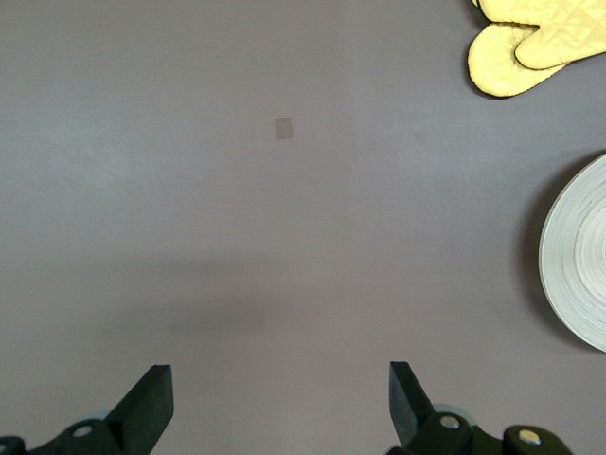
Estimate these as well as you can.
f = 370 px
Judge whether the mitt at (535,43) lies more than 0.9 m away from the camera.
=> Nope.
From the camera, how far is the spot at pixel (36,200)? [meters]
=> The distance from the camera to the spot at pixel (36,200) is 0.565 m.
I'd like the distance from the camera to the spot at pixel (285,435). [meters]
=> The spot at pixel (285,435) has a depth from the camera of 0.577 m.
